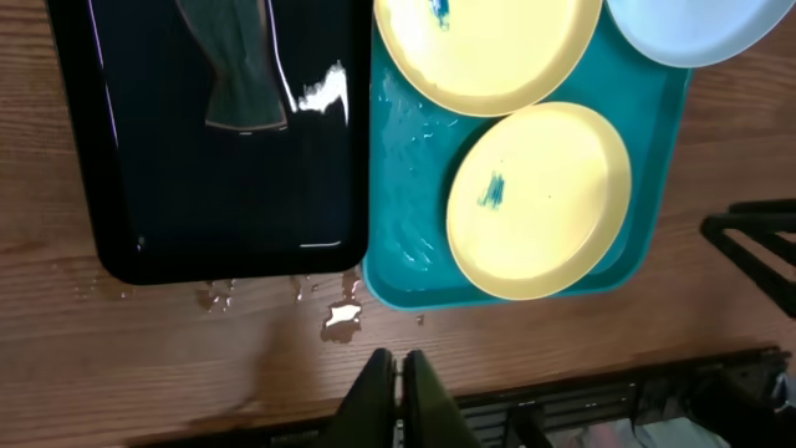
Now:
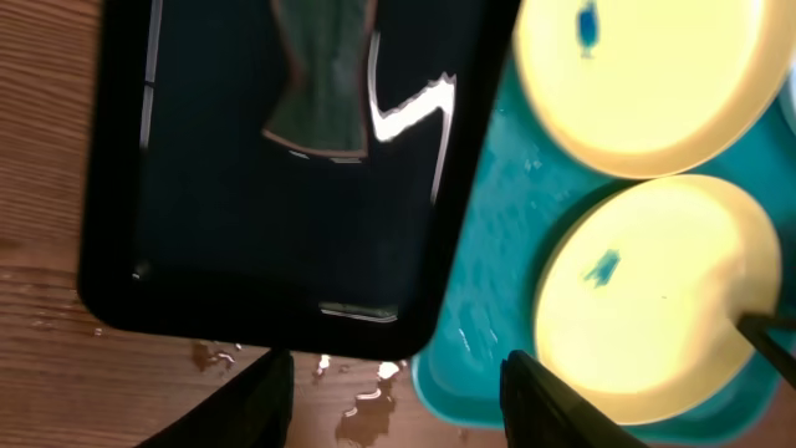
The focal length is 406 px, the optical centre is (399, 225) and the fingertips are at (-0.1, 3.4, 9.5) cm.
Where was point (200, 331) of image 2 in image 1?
[199, 276]
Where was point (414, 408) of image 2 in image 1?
[376, 307]
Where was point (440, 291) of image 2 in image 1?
[366, 215]
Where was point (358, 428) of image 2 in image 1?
[337, 329]
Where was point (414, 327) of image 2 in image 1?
[354, 245]
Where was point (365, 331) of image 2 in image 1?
[319, 255]
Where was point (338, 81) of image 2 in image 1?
[250, 72]
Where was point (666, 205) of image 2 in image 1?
[530, 129]
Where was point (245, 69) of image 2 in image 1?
[177, 75]
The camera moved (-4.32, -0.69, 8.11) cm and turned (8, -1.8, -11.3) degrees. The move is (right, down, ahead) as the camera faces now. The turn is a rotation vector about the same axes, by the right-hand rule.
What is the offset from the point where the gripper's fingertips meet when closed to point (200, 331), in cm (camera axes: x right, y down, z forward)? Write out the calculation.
In image 1: (199, 276)
Lens distortion: small
Without the rotation = (199, 276) rotated by (-8, 1.8, 11.3) degrees = (199, 294)
Parallax in y = 294 - 331 = -37 px
Pixels from centre = 294 - 225 = 69 px
Depth = (focal length * move down - pixels from centre * move ahead) / parallax = (406 * (-0.69) - 69 * 8.11) / (-37) = (-280.14 - 559.59) / (-37) = -839.73 / (-37) = 22.7 cm
Right of the camera = (x - centre x) * depth / focal length = (200 - 399) * 22.7 / 406 = -11.1 cm
Down from the camera = (y - centre y) * depth / focal length = (331 - 225) * 22.7 / 406 = 5.9 cm
Offset = (right, down, depth) - fingertips = (-11.1, 5.9, 22.7) - (-0.1, 3.4, 9.5) = (-11.0, 2.5, 13.2) cm
Is that point where the fingertips would close? no
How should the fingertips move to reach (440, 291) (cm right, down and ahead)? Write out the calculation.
In image 1: (366, 215)
Lens distortion: small
Without the rotation = (366, 215) rotated by (-8, 1.8, 11.3) degrees = (376, 266)
Parallax in x = 376 - 440 = -64 px
Pixels from centre = 376 - 399 = -23 px
Depth = (focal length * move right - pixels from centre * move ahead) / parallax = (406 * (-4.32) - (-23) * 8.11) / (-64) = (-1753.92 - (-186.53)) / (-64) = -1567.39 / (-64) = 24.5 cm
Right of the camera = (x - centre x) * depth / focal length = (440 - 399) * 24.5 / 406 = 2.5 cm
Down from the camera = (y - centre y) * depth / focal length = (291 - 225) * 24.5 / 406 = 4.0 cm
Offset = (right, down, depth) - fingertips = (2.5, 4.0, 24.5) - (-0.1, 3.4, 9.5) = (2.6, 0.6, 15.0) cm
Is that point where the fingertips would close? no
